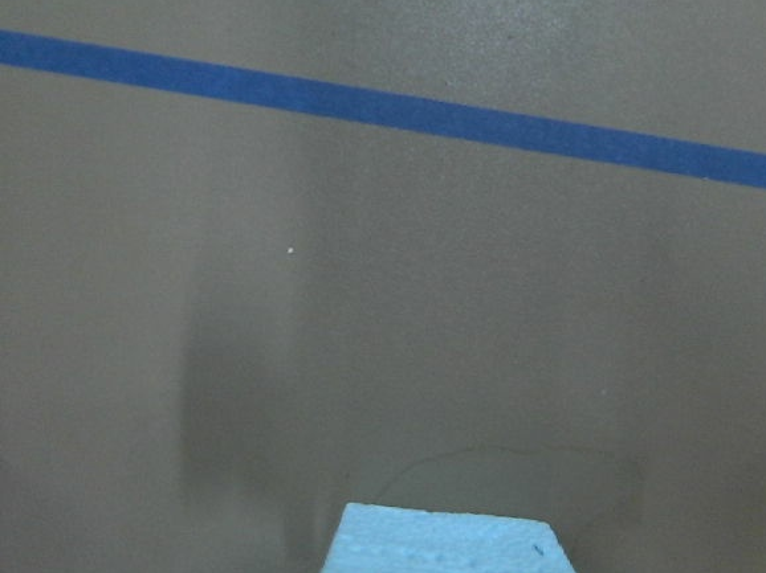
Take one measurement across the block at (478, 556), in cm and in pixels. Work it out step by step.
Physical size ≈ 5.9 cm
Edges: (328, 556), (565, 556)
Size in the image = 565 − 328 = 237 px
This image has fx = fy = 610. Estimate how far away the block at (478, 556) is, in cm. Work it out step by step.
Distance from the camera = focal length × physical size / size in the image = 610 × 5.9 / 237 = 15.2 cm
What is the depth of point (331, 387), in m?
0.179
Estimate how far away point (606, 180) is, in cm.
18.0
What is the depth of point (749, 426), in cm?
18.0
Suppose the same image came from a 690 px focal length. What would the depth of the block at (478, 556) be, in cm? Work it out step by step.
Distance from the camera = focal length × physical size / size in the image = 690 × 5.9 / 237 = 17.2 cm
